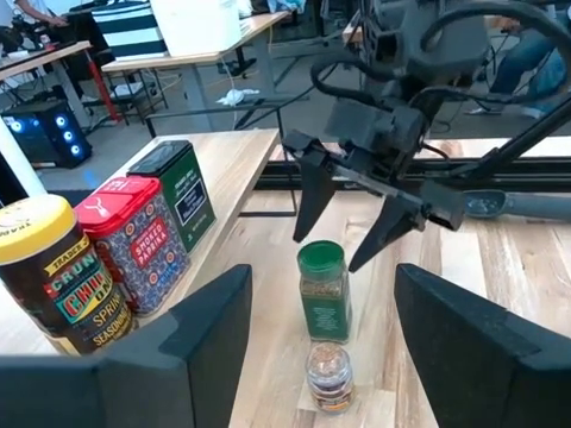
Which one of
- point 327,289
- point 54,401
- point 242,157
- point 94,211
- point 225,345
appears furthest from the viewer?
point 242,157

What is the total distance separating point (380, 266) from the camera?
1.613ft

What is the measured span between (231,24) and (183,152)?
7.474ft

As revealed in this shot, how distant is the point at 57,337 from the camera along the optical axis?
0.228 metres

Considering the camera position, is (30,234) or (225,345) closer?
(225,345)

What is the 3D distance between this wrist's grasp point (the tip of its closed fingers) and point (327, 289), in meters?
0.258

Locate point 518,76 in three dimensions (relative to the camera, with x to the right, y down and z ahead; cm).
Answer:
(148.9, -88.0, 242.1)

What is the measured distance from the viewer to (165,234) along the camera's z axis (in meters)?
0.298

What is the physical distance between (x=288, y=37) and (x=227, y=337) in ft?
17.651

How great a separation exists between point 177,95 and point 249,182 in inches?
161.75

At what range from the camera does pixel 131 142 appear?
3.593 metres

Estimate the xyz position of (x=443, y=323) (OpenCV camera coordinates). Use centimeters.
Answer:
(3.3, 2.3, 7.9)

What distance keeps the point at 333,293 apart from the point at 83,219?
220 mm

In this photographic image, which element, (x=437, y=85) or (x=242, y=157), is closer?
(x=437, y=85)

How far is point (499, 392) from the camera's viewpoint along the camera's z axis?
6.2 cm

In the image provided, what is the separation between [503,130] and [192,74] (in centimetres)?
205.6

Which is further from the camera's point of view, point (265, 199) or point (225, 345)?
point (265, 199)

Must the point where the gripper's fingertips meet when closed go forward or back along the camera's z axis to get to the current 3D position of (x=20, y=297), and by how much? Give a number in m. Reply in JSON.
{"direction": "forward", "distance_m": 0.102}

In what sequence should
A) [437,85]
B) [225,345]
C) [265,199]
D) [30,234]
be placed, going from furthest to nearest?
[265,199]
[437,85]
[30,234]
[225,345]

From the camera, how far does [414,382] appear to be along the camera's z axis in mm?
357

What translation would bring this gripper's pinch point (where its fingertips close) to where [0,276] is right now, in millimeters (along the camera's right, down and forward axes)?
(-163, 13, 95)

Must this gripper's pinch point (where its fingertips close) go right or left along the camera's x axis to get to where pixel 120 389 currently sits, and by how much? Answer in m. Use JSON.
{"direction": "left", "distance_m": 0.029}

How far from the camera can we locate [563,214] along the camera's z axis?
1.591 ft

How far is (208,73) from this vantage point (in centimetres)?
429.3

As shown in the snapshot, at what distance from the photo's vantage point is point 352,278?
1.580 ft

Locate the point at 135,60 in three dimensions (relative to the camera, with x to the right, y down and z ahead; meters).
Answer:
(-0.955, -0.978, 2.463)

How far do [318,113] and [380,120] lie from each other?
307.1cm
